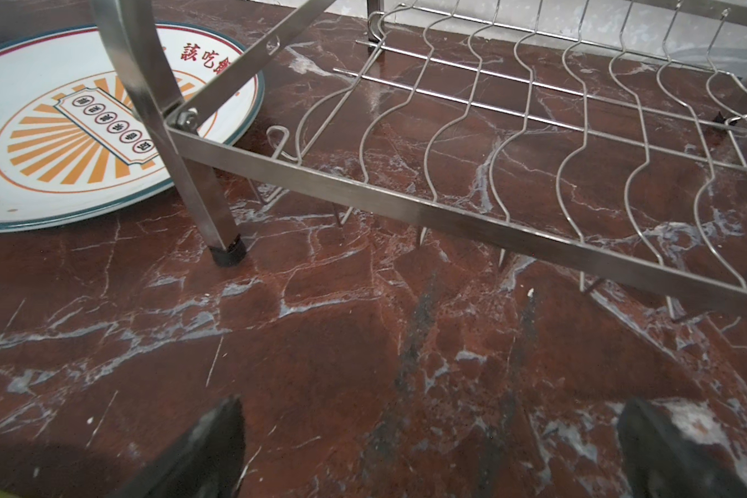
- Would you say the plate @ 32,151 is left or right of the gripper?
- left
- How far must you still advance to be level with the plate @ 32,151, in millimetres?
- 158 millimetres
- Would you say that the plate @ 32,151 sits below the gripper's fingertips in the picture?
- no
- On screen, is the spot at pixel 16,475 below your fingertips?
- yes
